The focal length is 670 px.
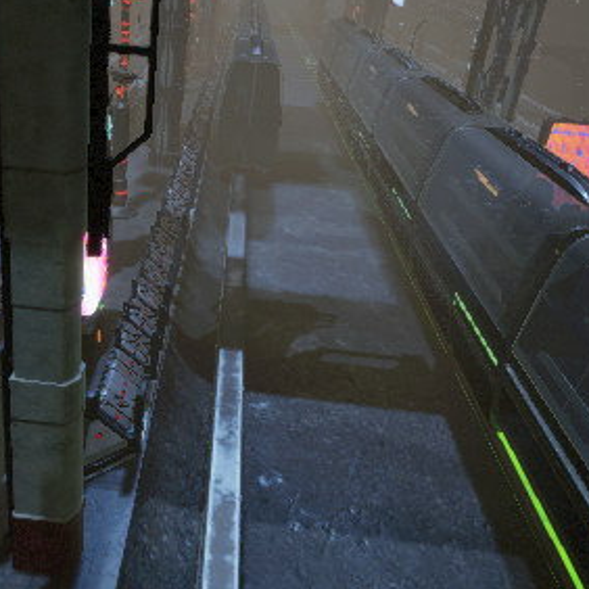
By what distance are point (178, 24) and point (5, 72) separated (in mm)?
21181

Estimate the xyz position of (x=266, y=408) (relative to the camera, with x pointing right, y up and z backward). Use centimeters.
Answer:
(-81, -277, -1674)

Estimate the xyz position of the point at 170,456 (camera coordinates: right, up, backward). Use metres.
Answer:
(-2.69, -3.38, -14.01)

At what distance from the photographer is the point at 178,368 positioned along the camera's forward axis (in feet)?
54.6

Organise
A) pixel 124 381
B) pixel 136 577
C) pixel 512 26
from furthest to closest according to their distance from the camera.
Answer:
pixel 512 26, pixel 124 381, pixel 136 577

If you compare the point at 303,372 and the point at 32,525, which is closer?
the point at 32,525

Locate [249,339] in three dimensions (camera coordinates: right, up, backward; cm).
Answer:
(-142, -126, -1943)

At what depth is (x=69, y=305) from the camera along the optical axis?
26.6 ft

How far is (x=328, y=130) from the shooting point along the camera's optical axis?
4358cm

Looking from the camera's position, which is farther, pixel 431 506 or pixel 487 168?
pixel 487 168

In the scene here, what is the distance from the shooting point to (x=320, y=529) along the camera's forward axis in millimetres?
13667

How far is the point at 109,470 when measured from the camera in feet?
40.6

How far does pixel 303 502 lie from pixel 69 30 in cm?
1068

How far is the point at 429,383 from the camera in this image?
62.4 feet

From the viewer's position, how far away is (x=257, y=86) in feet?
94.5

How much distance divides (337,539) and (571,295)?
6.64 meters

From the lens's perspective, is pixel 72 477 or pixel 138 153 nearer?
pixel 72 477

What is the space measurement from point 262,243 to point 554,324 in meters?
13.1

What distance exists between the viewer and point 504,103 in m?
28.7

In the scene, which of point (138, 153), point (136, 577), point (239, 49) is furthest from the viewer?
point (239, 49)

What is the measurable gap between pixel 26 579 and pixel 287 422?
24.9 feet

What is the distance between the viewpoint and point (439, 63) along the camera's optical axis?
7086 cm

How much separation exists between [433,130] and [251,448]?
13.4m
